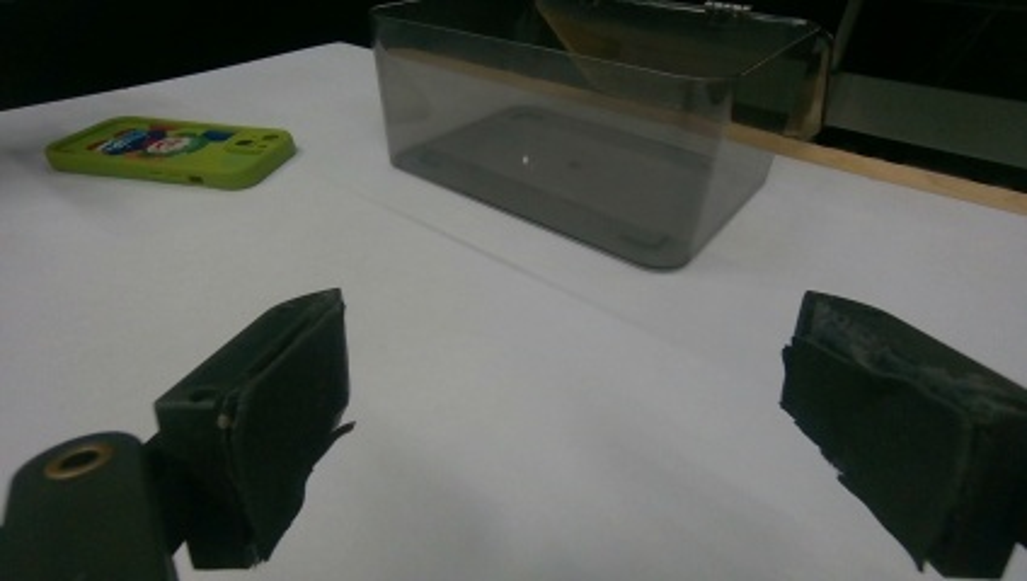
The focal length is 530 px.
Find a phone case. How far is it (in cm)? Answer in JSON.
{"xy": [141, 148], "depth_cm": 36.4}
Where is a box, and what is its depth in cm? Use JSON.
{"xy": [572, 107], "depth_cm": 25.5}
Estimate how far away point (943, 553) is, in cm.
6.3
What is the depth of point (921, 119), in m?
1.345
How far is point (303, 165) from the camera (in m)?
0.372
